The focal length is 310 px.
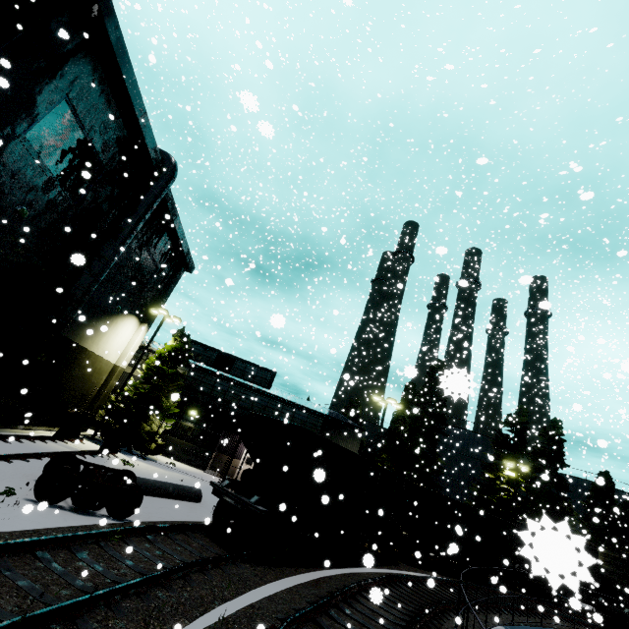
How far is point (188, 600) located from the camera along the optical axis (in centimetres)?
671

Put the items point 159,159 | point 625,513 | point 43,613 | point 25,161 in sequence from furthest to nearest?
point 625,513, point 159,159, point 25,161, point 43,613

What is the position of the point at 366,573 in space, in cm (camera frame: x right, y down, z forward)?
(229, 1148, 1395)

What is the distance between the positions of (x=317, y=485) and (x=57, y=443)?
13.7 m

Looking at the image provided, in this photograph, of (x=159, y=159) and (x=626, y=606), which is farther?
(x=626, y=606)

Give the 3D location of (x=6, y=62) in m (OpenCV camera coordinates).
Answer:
(-5.92, -4.84, 6.04)

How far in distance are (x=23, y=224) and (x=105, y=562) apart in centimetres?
1315

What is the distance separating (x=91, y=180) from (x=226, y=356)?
20.4 metres

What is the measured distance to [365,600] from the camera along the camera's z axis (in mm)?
10414

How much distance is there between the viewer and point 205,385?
28547mm

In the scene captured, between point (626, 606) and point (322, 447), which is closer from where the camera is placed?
point (322, 447)

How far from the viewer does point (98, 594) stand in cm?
534

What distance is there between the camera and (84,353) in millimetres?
20125

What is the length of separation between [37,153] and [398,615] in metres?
21.1

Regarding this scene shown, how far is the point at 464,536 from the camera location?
71.5ft

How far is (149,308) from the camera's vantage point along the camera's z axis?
2647 cm

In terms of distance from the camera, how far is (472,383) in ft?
5.22

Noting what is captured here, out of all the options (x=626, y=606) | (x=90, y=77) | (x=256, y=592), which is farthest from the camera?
(x=626, y=606)

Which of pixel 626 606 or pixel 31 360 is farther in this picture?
pixel 626 606

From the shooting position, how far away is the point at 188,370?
94.3 ft

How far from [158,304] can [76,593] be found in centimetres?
2373

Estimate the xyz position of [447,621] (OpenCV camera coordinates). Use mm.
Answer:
(4863, 11215, 11484)

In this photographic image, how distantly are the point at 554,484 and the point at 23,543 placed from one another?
44.7 metres
